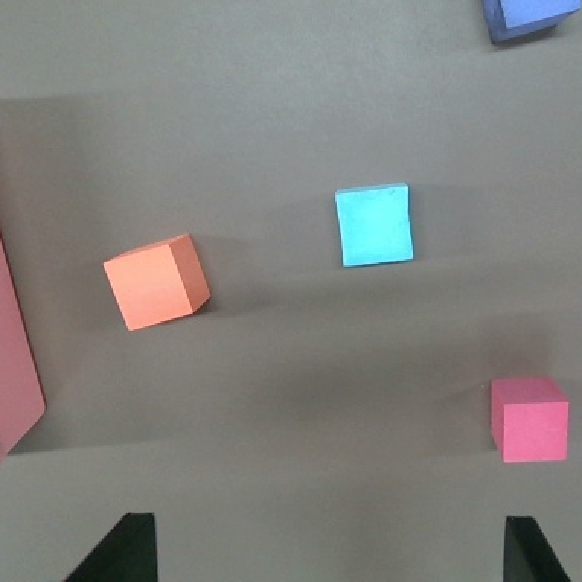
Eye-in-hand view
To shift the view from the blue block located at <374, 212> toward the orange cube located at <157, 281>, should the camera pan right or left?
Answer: left
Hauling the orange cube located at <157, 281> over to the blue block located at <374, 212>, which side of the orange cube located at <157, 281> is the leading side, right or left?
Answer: right
